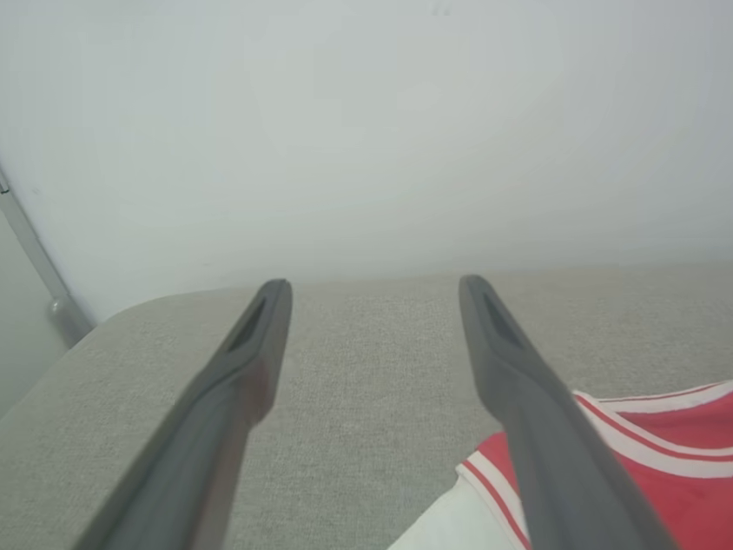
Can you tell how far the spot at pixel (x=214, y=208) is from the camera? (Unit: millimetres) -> I'd estimate 655 millimetres.
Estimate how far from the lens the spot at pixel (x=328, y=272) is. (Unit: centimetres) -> Its depth is about 68.9 centimetres.
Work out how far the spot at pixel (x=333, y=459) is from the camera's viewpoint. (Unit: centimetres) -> Around 27.8 centimetres.
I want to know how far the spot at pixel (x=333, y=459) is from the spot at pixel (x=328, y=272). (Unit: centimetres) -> ~43.1 centimetres
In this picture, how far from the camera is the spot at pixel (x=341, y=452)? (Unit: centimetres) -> Somewhere near 28.1 centimetres.
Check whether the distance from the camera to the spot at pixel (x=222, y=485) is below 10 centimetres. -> yep
